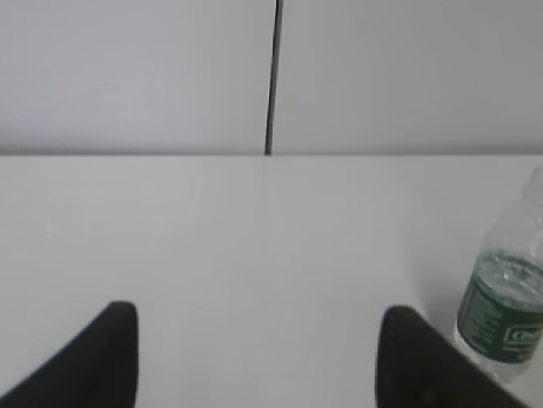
**Question:** Taking depth into account, what's the distance between pixel (223, 124) and pixel (161, 86)? Round it. Reply in plain English.
**Answer:** 0.09 m

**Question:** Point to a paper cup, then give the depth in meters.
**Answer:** No paper cup in view, so I can't say.

